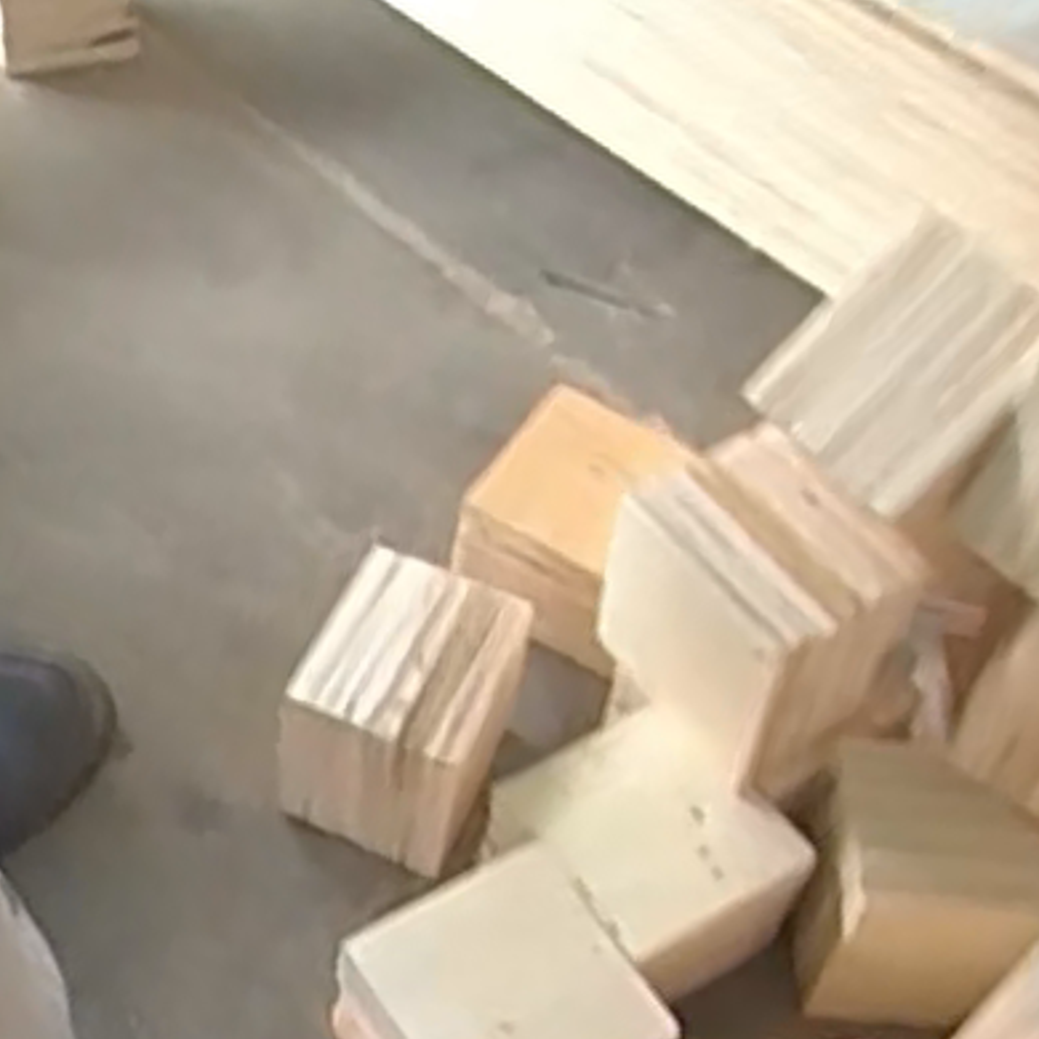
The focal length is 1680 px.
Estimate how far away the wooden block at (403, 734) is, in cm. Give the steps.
Endpoints: (452, 569), (337, 839)
True span ≈ 13.1 cm
Span in the image = √((452 − 337)² + (839 − 569)²) = 293 px
Depth = focal length × true span ÷ span in the image = 1680 × 13.1 ÷ 293 = 75.1 cm
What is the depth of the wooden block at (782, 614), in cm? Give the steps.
Endpoints: (644, 481), (904, 707)
True span ≈ 14.2 cm
Span in the image = √((904 − 644)² + (707 − 481)²) = 344 px
Depth = focal length × true span ÷ span in the image = 1680 × 14.2 ÷ 344 = 69.3 cm
